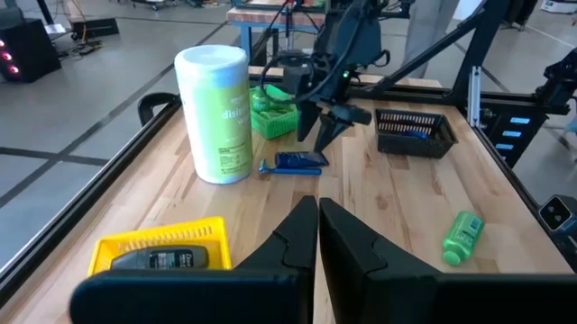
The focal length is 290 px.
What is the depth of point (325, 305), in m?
0.357
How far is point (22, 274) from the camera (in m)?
0.367
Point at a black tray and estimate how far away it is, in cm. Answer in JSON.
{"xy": [395, 121], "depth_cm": 66.2}
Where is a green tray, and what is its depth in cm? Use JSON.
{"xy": [273, 127], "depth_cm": 62.4}
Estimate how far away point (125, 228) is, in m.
0.440
